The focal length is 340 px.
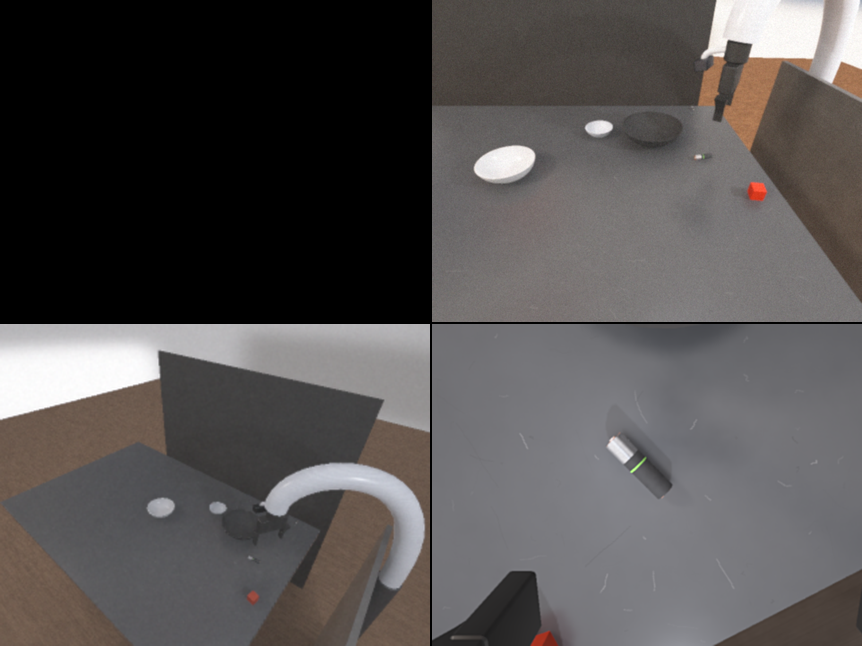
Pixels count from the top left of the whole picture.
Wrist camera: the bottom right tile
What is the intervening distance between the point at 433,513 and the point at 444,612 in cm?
8.2

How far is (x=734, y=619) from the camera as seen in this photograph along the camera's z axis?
0.27m

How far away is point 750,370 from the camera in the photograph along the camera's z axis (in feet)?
0.72

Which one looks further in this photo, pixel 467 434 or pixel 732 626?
pixel 732 626

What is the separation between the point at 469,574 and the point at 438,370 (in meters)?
0.15

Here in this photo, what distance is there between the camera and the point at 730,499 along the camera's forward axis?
241 millimetres

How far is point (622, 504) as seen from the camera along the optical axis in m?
0.25

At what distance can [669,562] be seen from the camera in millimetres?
256

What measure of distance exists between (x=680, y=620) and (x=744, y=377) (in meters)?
0.19

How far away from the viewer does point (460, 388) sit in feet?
0.77

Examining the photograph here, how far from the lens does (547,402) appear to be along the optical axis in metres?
0.23

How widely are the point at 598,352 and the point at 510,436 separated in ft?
0.27

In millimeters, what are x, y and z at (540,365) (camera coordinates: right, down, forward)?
(-69, -78, 227)

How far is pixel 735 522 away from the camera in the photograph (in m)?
0.24

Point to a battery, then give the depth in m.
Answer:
(639, 465), 0.225 m

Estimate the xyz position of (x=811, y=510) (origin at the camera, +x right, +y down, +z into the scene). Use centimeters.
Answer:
(11.7, 1.8, 23.9)
